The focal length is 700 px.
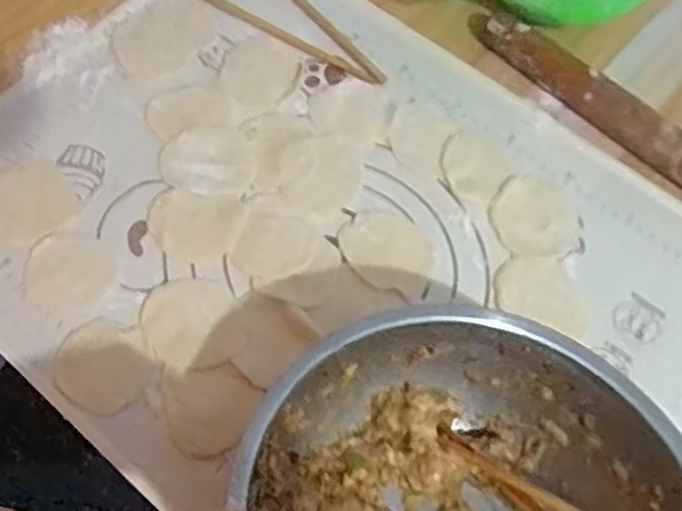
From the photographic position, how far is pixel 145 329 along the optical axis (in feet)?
1.400

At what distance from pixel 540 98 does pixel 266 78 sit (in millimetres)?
207

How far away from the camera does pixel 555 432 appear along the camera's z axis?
1.405 ft

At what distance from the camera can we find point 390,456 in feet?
1.384

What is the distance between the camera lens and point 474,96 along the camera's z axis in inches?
22.55

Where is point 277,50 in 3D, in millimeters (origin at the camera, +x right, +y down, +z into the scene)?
(-52, -158, 553)

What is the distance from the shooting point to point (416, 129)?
1.784 ft

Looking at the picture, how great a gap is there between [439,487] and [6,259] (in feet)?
0.981

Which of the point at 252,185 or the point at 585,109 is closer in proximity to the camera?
the point at 252,185

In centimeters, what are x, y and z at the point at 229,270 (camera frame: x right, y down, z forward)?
(-7.4, 1.0, 45.8)

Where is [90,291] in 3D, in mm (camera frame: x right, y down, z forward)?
(-160, 23, 427)

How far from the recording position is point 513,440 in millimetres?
440

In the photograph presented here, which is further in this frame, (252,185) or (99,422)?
(252,185)

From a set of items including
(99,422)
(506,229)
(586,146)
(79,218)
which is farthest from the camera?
(586,146)

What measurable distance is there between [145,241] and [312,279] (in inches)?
4.46

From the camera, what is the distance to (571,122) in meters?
0.581

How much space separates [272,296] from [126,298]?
9.5 cm

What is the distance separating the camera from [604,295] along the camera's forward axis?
515mm

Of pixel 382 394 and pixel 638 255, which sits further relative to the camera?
pixel 638 255

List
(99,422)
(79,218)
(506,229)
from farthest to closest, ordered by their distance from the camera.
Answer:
1. (506,229)
2. (79,218)
3. (99,422)

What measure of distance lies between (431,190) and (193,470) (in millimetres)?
256

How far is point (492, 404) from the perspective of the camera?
438 millimetres

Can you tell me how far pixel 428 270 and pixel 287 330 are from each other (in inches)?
4.21
